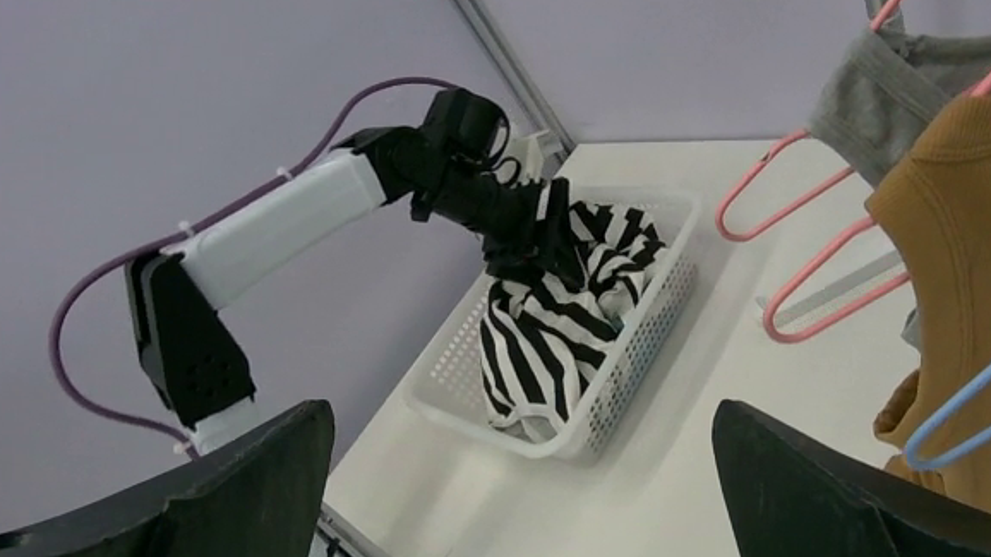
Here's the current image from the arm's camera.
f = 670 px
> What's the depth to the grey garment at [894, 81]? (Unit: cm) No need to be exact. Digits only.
32
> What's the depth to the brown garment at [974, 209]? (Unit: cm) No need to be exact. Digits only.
26
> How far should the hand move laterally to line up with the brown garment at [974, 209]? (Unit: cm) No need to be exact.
18 right
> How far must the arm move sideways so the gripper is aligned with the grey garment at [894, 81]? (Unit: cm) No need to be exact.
18 right
